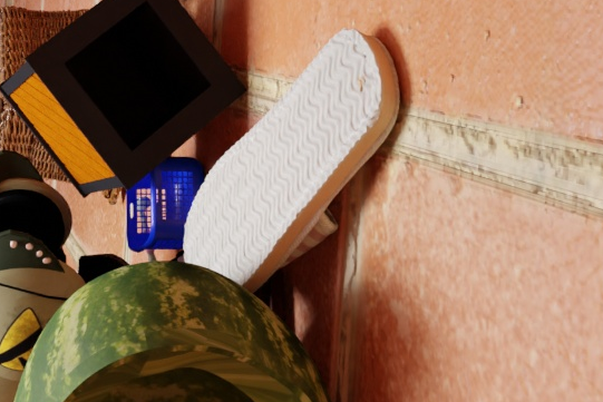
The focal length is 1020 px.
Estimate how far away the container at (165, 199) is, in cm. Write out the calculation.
Edge pixels: (174, 157), (144, 252)
Actual size ≈ 10.1 cm
Size in pixels = sqrt((174 - 144)^2 + (252 - 157)^2) = 100 px
Distance from the camera = focal length * actual size / size in pixels = 1020 * 10.1 / 100 = 103.0 cm
